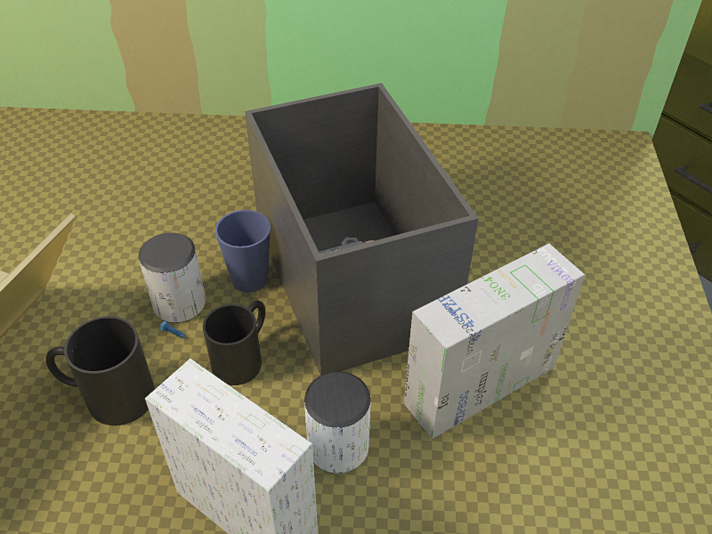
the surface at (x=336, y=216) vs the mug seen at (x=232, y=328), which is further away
Probably the surface at (x=336, y=216).
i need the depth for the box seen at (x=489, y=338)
Roughly 0.847 m from the viewpoint.
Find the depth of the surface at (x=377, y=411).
Close to 0.965 m.
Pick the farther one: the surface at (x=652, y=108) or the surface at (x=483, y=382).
That would be the surface at (x=652, y=108).
